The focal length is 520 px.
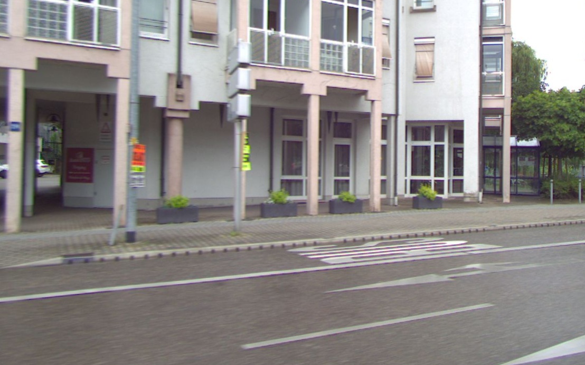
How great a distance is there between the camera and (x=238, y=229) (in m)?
12.3

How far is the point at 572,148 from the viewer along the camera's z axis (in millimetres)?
22092

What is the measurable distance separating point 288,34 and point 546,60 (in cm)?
3820

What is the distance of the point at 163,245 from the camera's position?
10.8 m

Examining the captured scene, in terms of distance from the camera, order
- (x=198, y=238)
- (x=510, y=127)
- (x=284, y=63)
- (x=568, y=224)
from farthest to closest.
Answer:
(x=510, y=127) → (x=284, y=63) → (x=568, y=224) → (x=198, y=238)

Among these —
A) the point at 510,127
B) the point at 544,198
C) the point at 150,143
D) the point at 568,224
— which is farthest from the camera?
the point at 510,127

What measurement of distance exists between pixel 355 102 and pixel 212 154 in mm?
5096

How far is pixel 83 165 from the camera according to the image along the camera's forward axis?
17992mm

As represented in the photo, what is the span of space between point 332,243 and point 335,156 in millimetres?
9076

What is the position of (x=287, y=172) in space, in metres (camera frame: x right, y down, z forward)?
(-0.14, -0.39, 19.70)

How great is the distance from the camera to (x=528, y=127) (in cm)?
2137

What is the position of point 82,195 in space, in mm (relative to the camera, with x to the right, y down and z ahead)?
(-6764, 391, 18054)

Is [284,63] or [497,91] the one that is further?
[497,91]

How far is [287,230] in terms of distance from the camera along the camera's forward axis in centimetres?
1258

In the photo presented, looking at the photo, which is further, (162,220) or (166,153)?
(166,153)

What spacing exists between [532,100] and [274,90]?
1147cm

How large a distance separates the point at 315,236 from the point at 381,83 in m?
8.14

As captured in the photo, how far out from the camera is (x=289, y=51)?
50.3 feet

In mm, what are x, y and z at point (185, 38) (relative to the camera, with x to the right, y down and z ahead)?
(-3033, -3956, 15182)

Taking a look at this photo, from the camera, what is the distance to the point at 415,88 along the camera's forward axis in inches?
798

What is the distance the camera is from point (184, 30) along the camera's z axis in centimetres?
1521

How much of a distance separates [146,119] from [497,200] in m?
12.6

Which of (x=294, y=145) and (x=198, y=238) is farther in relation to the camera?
(x=294, y=145)
